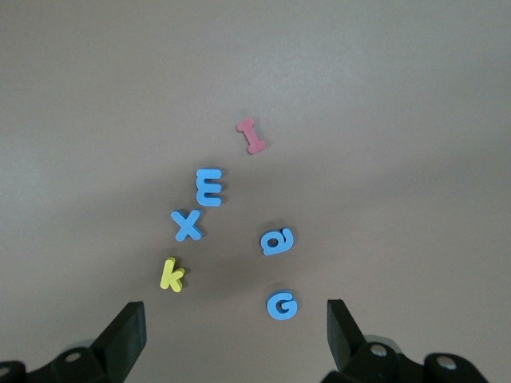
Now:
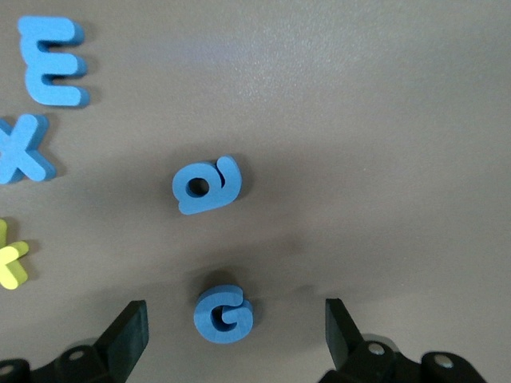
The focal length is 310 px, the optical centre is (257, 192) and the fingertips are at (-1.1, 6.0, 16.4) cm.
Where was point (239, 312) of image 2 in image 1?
[290, 303]
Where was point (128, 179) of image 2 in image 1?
[238, 238]
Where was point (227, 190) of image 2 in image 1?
[287, 243]
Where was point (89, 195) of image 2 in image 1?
[218, 246]
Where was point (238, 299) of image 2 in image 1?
[289, 296]
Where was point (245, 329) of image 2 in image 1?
[293, 312]
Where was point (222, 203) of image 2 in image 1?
[284, 249]
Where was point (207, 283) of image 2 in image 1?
[274, 289]
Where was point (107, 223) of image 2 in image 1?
[225, 260]
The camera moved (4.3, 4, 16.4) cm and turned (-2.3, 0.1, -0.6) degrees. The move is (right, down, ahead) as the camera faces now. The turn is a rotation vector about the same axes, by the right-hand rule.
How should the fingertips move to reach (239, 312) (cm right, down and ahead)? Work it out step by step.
Match in image 1: (290, 303)
Lens distortion: small
Corrected for the turn = (290, 303) rotated by (2.3, -0.1, 0.6) degrees = (288, 289)
Parallax in x = 288 − 239 = 49 px
Pixels from centre = 288 − 257 = 31 px
Depth = (focal length × move right − pixels from centre × move ahead) ÷ parallax = (310 × 4.3 − 31 × 16.4) ÷ 49 = (1333 − 508.4) ÷ 49 = 824.6 ÷ 49 = 16.8 cm
Right of the camera = (x − centre x) × depth ÷ focal length = (239 − 257) × 16.8 ÷ 310 = -1.0 cm
Down from the camera = (y − centre y) × depth ÷ focal length = (312 − 192) × 16.8 ÷ 310 = 6.5 cm
Offset = (right, down, depth) − fingertips = (-1.0, 6.5, 16.8) − (-1.1, 6.0, 16.4) = (0.1, 0.5, 0.4) cm
Between the fingers? yes
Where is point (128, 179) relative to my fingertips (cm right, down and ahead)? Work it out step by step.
Match in image 1: (238, 238)
Lens distortion: small
Corrected for the turn = (238, 238) rotated by (2.3, -0.1, 0.6) degrees = (237, 225)
Parallax in x = 237 − 128 = 109 px
Pixels from centre = 237 − 257 = -20 px
Depth = (focal length × move right − pixels from centre × move ahead) ÷ parallax = (310 × 4.3 − (-20) × 16.4) ÷ 109 = (1333 − (-328)) ÷ 109 = 1661 ÷ 109 = 15.2 cm
Right of the camera = (x − centre x) × depth ÷ focal length = (128 − 257) × 15.2 ÷ 310 = -6.3 cm
Down from the camera = (y − centre y) × depth ÷ focal length = (179 − 192) × 15.2 ÷ 310 = -0.6 cm
Offset = (right, down, depth) − fingertips = (-6.3, -0.6, 15.2) − (-1.1, 6.0, 16.4) = (-5.2, -6.6, -1.2) cm
Between the fingers? no
